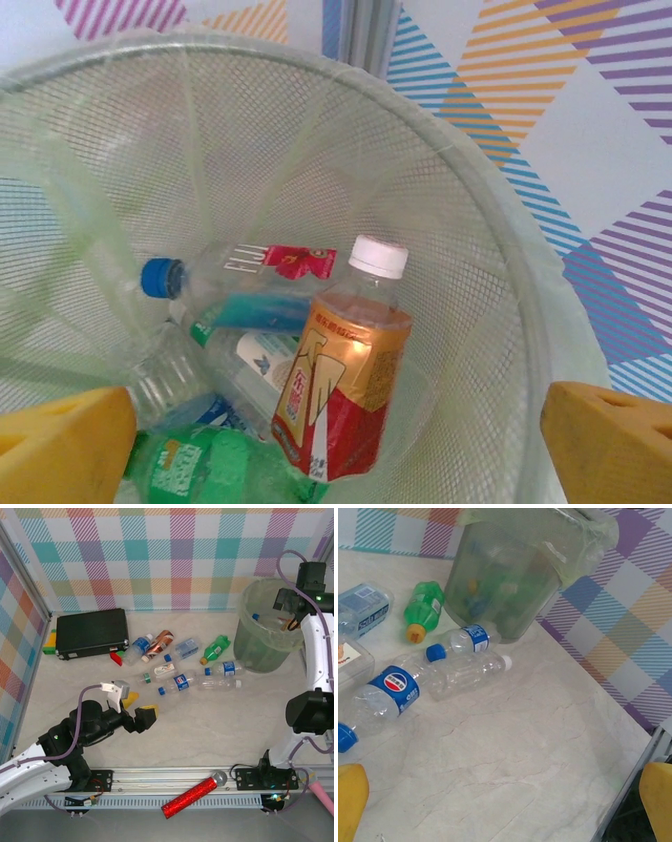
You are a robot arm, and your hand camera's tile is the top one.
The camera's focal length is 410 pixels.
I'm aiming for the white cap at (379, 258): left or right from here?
Right for the white cap at (379, 258).
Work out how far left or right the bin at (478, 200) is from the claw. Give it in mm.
It's 54 mm right.
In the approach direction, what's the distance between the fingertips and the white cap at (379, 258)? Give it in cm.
Around 12.3 cm forward.
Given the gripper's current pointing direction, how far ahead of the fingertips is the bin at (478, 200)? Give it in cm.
Estimated 8.3 cm.
